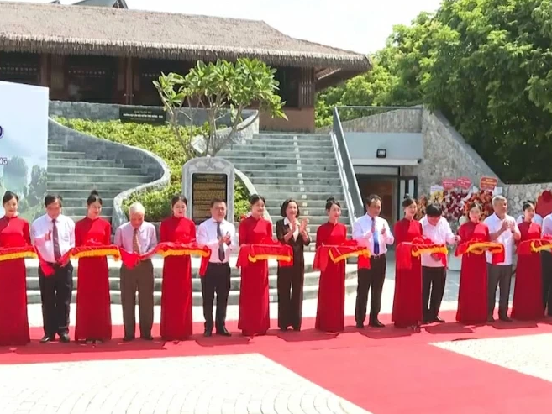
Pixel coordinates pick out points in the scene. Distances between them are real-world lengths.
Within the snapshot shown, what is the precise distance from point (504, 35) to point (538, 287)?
10.2 m

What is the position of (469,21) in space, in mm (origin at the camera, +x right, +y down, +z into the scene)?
(5251, -5046, 18522)

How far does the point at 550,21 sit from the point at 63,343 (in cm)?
1201

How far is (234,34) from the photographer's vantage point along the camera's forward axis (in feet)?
70.6

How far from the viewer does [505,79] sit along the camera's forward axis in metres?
17.3

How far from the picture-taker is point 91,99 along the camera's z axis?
21417 mm

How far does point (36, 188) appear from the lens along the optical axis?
34.5 ft

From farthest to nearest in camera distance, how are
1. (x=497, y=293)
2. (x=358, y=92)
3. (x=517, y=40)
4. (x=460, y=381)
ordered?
(x=358, y=92), (x=517, y=40), (x=497, y=293), (x=460, y=381)

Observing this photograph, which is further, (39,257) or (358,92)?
(358,92)

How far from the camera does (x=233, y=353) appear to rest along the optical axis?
21.1 ft

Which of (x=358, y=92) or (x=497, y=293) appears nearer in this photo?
(x=497, y=293)

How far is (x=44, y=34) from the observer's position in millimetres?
18484

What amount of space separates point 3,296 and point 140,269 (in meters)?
1.34

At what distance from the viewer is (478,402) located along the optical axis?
192 inches

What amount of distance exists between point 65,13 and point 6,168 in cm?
1282

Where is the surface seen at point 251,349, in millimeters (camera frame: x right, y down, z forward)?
(-241, 1408, 6623)

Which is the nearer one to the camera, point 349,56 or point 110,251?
point 110,251

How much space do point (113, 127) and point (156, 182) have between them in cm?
444

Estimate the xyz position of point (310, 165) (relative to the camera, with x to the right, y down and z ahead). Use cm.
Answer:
(84, -101, 1660)

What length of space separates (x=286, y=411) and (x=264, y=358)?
65.8 inches

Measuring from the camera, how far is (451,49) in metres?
18.7

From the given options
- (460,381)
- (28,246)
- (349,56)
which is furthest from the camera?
(349,56)

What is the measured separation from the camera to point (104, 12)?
22136mm
